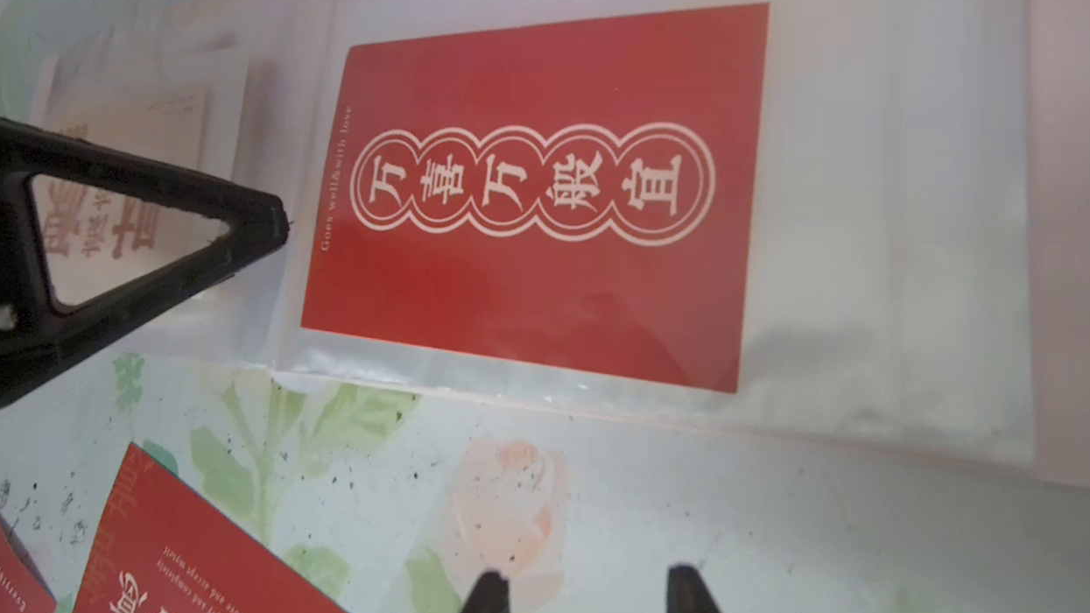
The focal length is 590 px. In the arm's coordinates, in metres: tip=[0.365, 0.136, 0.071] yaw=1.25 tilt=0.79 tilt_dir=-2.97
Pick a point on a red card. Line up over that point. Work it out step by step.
Red card: at (543, 158)
Spot straight below the gripper: (694, 520)
Gap right in the picture: about -0.038 m
Gap up in the picture: about 0.094 m
Picture right, in the arm's axes = (cos(yaw), sin(yaw)) = (cos(1.25), sin(1.25)) = (0.315, 0.949)
Picture up, in the arm's axes = (-sin(yaw), cos(yaw)) = (-0.949, 0.315)
Move = gap right * picture right + gap up * picture up = -0.038 * (0.315, 0.949) + 0.094 * (-0.949, 0.315) = (-0.101, -0.006) m
Target = tip + move = (0.365, 0.136) + (-0.101, -0.006) = (0.264, 0.130) m
Distance to move = sqrt((-0.101)^2 + (-0.006)^2) = 0.101 m
Lined up to begin with (within 0.02 m)? 0.101 >= 0.02, so no
